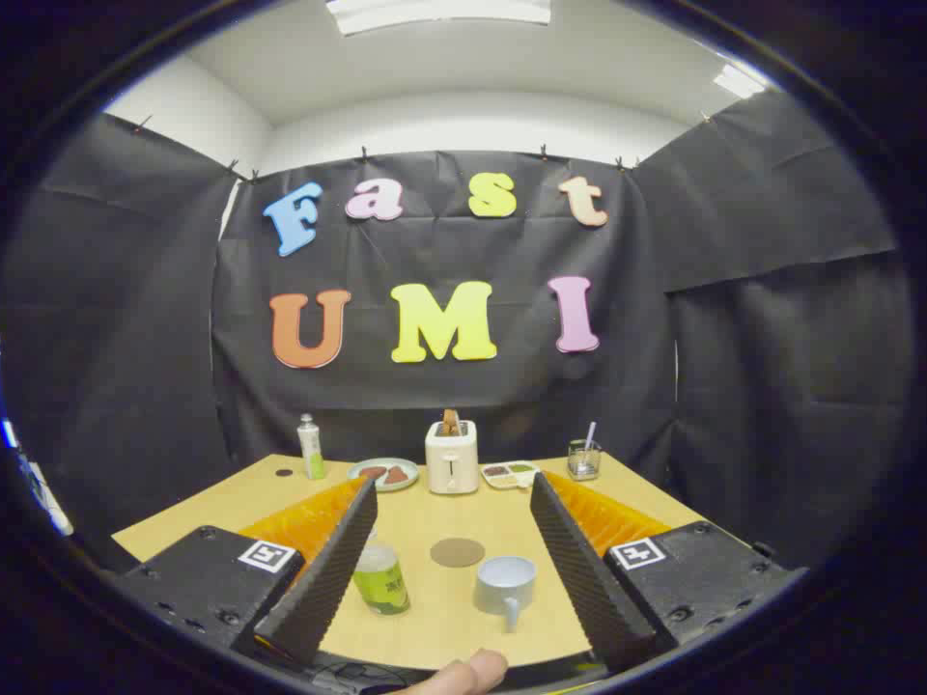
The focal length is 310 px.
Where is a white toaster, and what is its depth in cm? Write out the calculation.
Position in the image: (451, 456)
Edges: (426, 460), (477, 455)
Size in pixels = √((477 - 426)² + (460 - 455)²) = 51 px
Physical size ≈ 12.5 cm
Depth = focal length × physical size / size in pixels = 310 × 12.5 / 51 = 76.0 cm
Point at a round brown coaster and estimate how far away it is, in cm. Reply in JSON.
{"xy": [458, 551], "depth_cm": 44.8}
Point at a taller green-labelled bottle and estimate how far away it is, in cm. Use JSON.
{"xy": [311, 446], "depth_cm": 78.4}
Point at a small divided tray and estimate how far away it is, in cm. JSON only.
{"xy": [509, 474], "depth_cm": 79.0}
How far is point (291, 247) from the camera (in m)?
1.067
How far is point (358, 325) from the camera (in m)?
1.042
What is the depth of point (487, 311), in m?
1.042
